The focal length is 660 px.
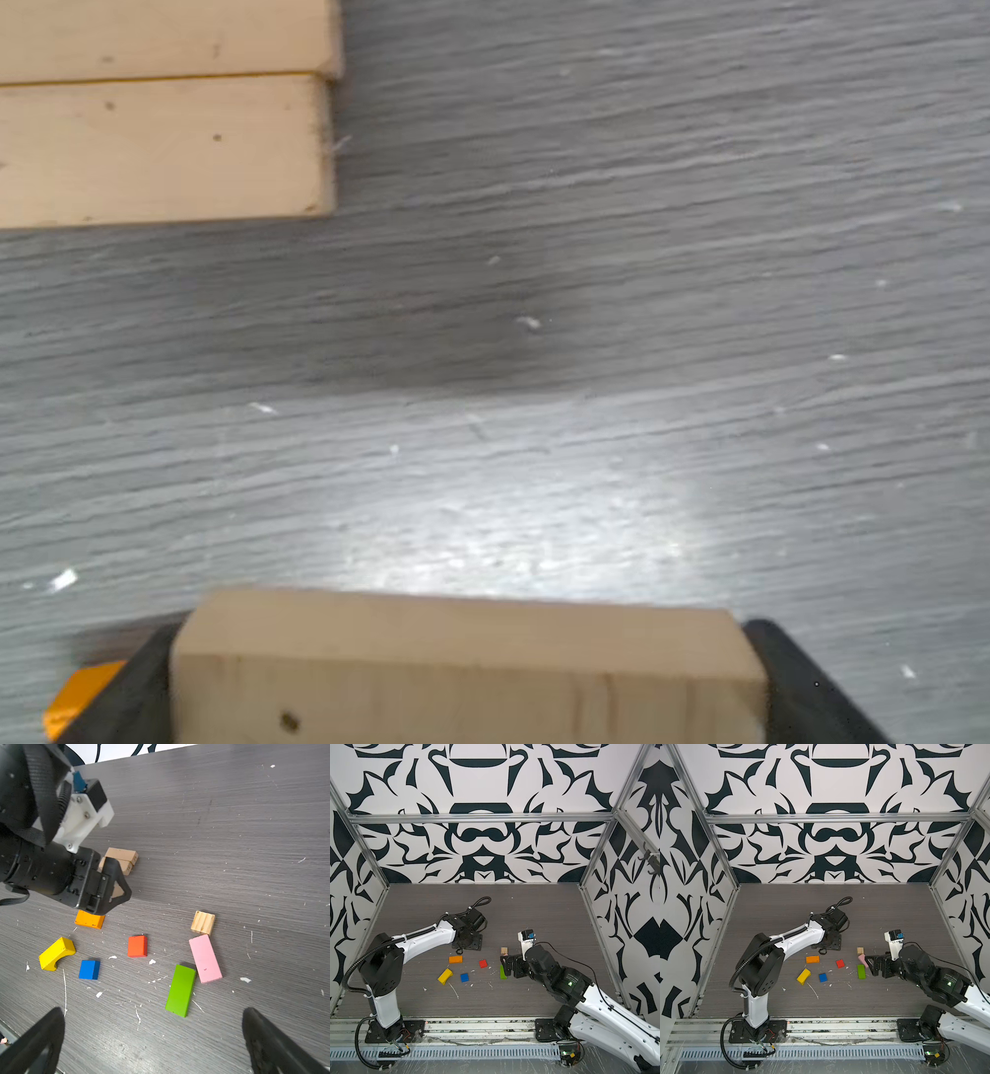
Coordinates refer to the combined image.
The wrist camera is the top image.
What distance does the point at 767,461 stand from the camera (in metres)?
0.16

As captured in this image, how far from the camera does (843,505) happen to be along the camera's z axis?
16.1 centimetres

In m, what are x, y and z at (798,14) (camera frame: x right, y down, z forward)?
(0.062, -0.069, 0.133)

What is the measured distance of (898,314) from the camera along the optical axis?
0.493 ft

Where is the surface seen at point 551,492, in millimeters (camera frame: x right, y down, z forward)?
(12, 24, 154)

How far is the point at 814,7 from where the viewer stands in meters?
0.13

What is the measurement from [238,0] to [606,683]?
0.12 metres

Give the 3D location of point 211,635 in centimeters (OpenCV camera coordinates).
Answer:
(-3.4, 2.9, 8.1)

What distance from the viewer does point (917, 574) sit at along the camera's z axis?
0.17 m

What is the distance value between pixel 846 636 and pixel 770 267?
0.09 m

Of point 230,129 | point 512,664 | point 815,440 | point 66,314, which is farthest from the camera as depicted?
point 815,440

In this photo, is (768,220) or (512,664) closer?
(512,664)

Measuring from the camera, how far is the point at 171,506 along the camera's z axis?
149 mm

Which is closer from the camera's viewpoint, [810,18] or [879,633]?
[810,18]

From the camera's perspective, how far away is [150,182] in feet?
0.38

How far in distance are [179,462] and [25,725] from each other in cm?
7.4

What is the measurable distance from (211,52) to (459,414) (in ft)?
0.28

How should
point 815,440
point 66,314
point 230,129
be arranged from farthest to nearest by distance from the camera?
1. point 815,440
2. point 66,314
3. point 230,129

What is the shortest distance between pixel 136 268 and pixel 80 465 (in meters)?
0.04

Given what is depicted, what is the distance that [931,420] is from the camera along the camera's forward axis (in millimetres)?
157

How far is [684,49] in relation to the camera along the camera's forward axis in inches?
5.23

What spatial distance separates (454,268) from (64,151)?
77 mm
